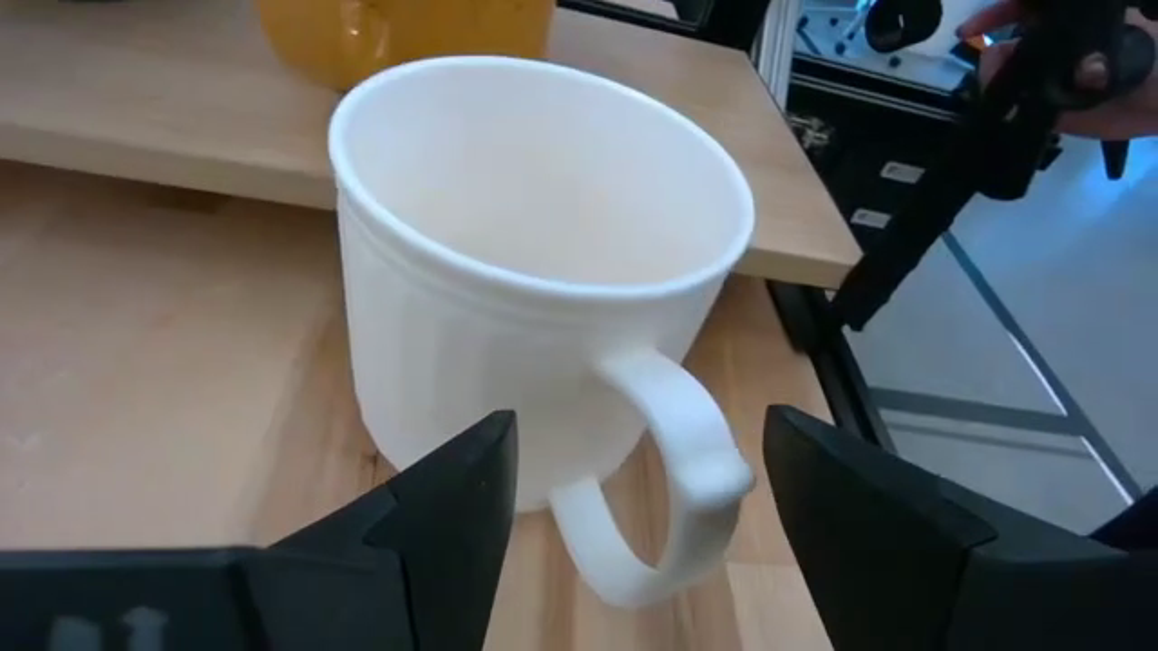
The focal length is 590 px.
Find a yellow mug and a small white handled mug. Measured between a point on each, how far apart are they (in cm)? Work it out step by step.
Yellow mug: at (339, 38), depth ≈ 16.2 cm
Small white handled mug: at (545, 201), depth ≈ 15.6 cm
Offset in the image plane ≈ 7.5 cm
Depth offset = 16.2 − 15.6 = 0.6 cm
Total distance = √(offset in the image plane² + depth offset²) = √(7.5² + 0.6²) = 7.5 cm
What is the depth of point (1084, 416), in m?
1.631
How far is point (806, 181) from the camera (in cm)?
24.2
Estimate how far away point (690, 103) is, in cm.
27.0
